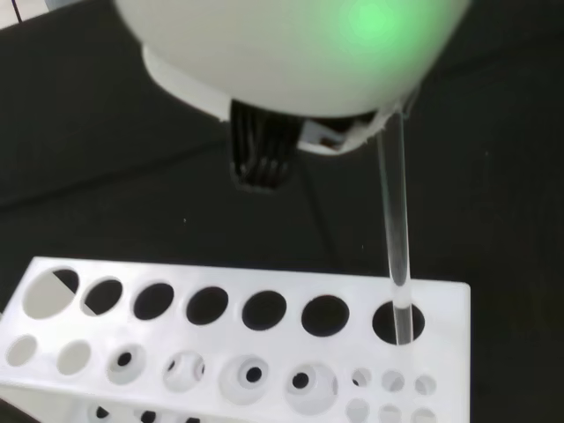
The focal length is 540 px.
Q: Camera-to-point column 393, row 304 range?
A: 24.0 centimetres.
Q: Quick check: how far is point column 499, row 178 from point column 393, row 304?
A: 17.7 centimetres.
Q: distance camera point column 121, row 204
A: 44.0 centimetres.
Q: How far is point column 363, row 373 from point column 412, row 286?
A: 4.4 centimetres.
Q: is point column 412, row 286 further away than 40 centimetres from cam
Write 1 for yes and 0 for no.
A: 0
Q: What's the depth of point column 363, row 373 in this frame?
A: 22.6 centimetres.
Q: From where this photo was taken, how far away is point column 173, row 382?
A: 24.3 centimetres.
